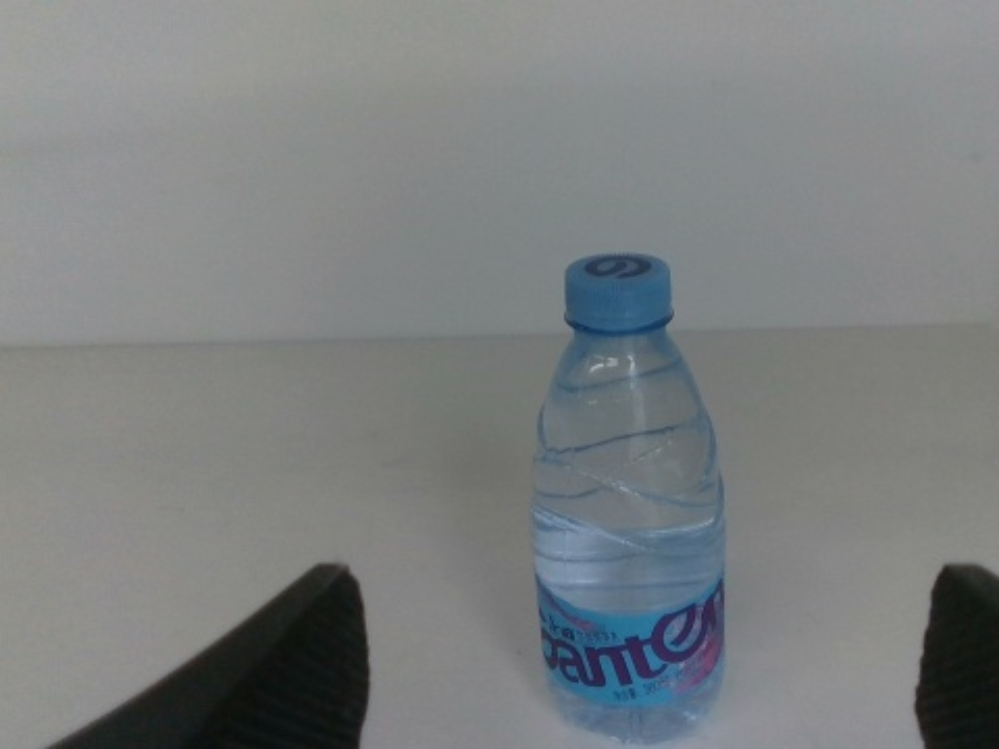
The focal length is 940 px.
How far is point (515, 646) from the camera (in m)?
0.37
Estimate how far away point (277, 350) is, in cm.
64.0
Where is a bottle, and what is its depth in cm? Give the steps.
Position in the image: (627, 485)
Endpoints: (533, 498), (723, 498)
Size in pixels = 723 - 533 = 190 px
Real size ≈ 6.0 cm
Depth = focal length * real size / size in pixels = 940 * 6.0 / 190 = 29.7 cm
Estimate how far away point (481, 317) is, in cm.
64.4
